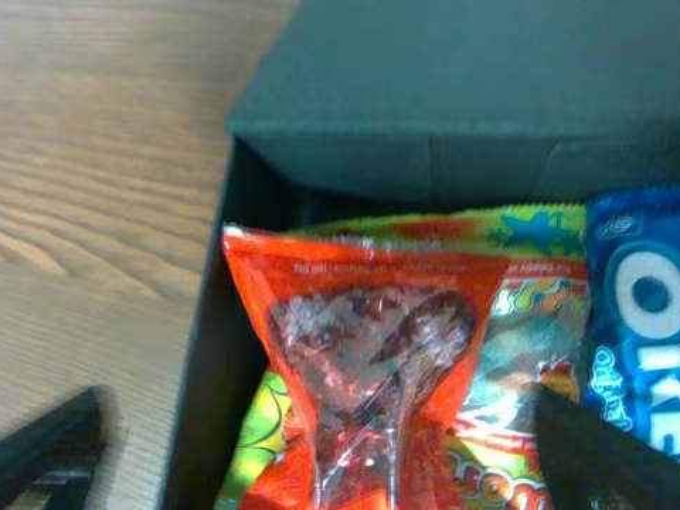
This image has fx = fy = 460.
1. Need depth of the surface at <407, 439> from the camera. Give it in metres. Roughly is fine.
Maybe 0.16 metres.
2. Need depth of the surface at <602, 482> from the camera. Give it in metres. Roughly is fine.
Maybe 0.07 metres.
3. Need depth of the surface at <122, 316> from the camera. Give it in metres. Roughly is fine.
Maybe 0.27 metres.
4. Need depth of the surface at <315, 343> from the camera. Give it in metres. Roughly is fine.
Maybe 0.15 metres.
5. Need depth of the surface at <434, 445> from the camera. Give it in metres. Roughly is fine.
Maybe 0.17 metres.
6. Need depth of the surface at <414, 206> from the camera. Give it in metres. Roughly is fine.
Maybe 0.23 metres.
